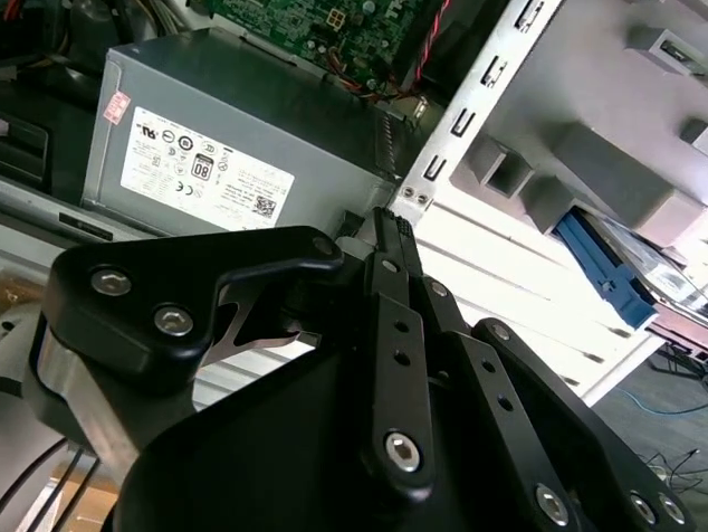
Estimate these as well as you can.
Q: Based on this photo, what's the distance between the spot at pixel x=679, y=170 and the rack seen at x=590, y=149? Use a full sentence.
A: distance from the spot at pixel x=679, y=170 to the rack seen at x=590, y=149 is roughly 10.4 centimetres
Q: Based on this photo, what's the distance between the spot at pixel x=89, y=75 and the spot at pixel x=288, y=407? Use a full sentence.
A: distance from the spot at pixel x=89, y=75 to the spot at pixel x=288, y=407 is roughly 35.8 centimetres
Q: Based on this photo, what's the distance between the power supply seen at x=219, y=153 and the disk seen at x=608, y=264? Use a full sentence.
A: distance from the power supply seen at x=219, y=153 to the disk seen at x=608, y=264 is roughly 24.6 centimetres
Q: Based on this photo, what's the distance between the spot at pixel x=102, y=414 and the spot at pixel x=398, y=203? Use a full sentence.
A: distance from the spot at pixel x=102, y=414 to the spot at pixel x=398, y=203 is roughly 15.3 centimetres
